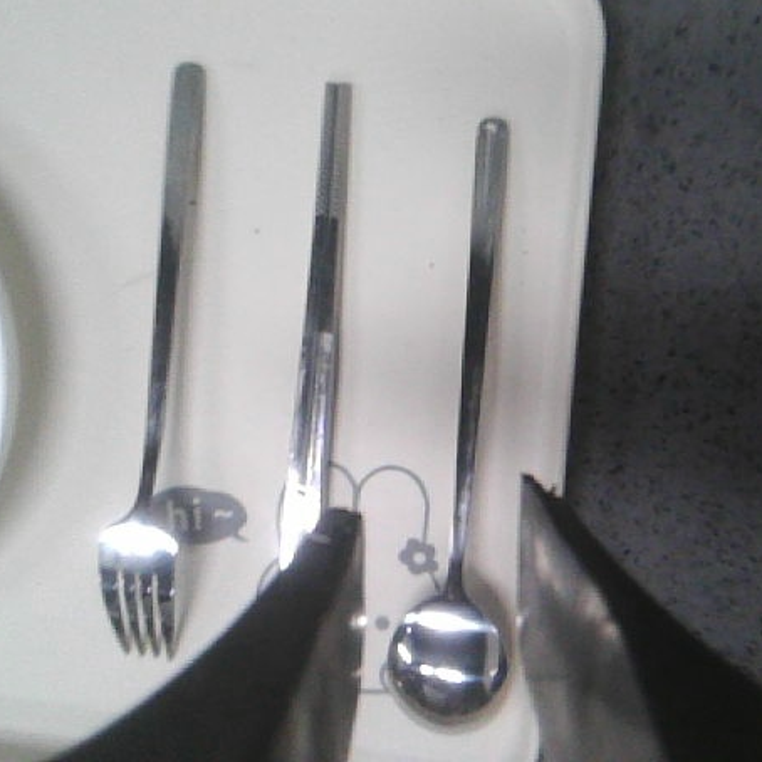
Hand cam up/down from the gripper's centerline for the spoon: down
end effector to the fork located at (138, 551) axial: 114 mm
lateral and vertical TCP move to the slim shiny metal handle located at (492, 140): right: 15 mm / up: 40 mm
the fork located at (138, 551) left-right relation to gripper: left
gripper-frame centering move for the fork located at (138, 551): left: 92 mm / down: 77 mm
